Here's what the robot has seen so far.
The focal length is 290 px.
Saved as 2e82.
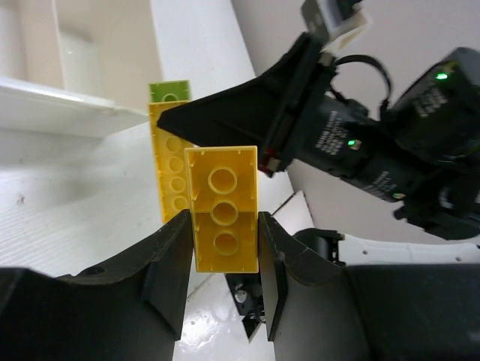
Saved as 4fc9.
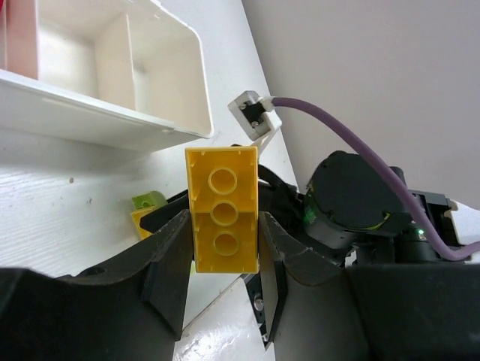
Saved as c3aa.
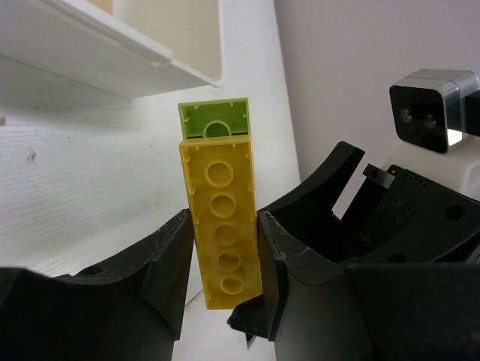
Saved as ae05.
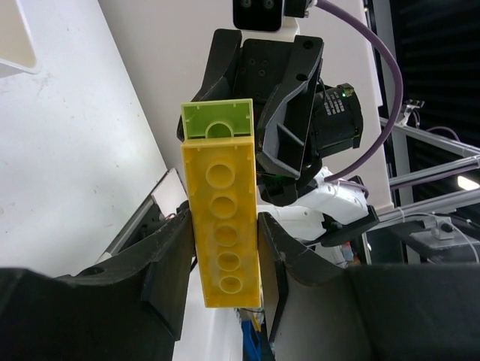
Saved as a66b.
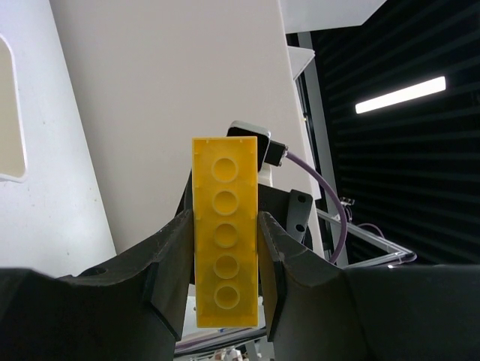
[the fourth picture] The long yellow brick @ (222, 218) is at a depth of 142 millimetres.
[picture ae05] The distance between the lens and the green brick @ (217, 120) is 135 millimetres.
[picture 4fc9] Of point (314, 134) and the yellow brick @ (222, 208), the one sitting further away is point (314, 134).
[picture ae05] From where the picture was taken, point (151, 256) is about 88 millimetres away.
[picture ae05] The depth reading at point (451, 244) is 689 millimetres.
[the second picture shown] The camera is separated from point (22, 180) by 251 millimetres.
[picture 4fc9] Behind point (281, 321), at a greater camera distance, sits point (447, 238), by 190 millimetres.
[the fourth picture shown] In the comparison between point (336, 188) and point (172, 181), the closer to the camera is point (336, 188).
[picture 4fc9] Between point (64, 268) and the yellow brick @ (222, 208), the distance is 205 millimetres.
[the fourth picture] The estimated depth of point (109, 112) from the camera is 516 millimetres.
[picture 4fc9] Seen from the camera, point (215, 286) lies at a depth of 421 millimetres.
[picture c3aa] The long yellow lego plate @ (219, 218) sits 143 millimetres from the camera.
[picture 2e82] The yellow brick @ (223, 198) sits 138 millimetres from the camera.
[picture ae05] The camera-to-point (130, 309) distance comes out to 62 millimetres.
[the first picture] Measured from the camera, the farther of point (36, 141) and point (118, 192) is point (118, 192).
